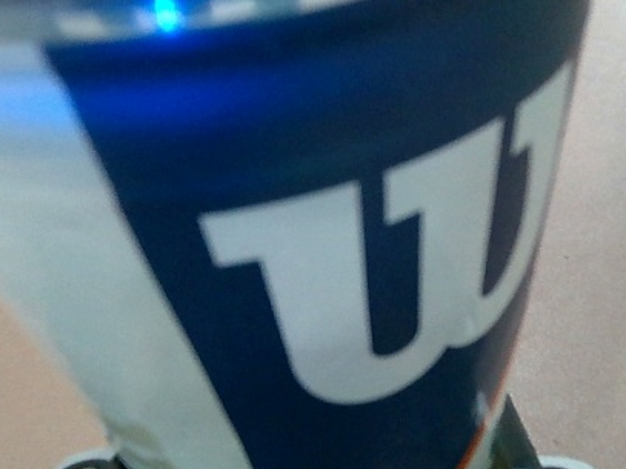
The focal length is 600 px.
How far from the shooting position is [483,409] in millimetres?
101

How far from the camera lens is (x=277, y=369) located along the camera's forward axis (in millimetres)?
63

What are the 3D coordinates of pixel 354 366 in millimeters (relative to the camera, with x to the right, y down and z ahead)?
(5, 15, 66)

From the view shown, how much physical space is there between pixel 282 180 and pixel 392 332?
0.89 inches

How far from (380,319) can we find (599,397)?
0.653 ft

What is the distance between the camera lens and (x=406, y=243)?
0.060m

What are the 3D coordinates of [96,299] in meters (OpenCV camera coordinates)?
(-0.020, 0.006, 0.059)

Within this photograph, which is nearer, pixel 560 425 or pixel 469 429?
pixel 469 429

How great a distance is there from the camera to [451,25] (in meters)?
0.053

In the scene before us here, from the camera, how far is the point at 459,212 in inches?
2.44

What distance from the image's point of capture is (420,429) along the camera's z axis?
7.9 centimetres

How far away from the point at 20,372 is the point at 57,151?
249mm

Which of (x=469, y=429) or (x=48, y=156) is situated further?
(x=469, y=429)

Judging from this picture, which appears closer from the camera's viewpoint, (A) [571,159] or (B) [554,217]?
(B) [554,217]

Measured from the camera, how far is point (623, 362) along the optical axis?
232 millimetres

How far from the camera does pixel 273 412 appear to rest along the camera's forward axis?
0.220 feet

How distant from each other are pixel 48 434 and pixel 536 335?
0.201 m

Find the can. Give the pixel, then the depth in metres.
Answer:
(342, 237), 0.057 metres
